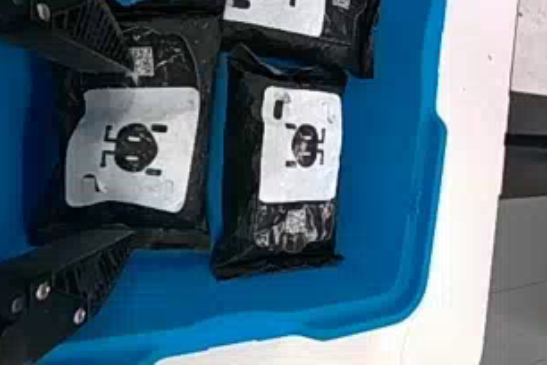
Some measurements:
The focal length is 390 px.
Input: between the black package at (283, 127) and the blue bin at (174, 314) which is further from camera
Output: The black package
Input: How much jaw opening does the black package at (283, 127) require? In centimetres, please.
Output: ~6.7 centimetres
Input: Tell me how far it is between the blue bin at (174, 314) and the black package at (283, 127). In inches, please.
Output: ~4.2 inches
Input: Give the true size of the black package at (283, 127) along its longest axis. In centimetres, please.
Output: ~11.4 centimetres
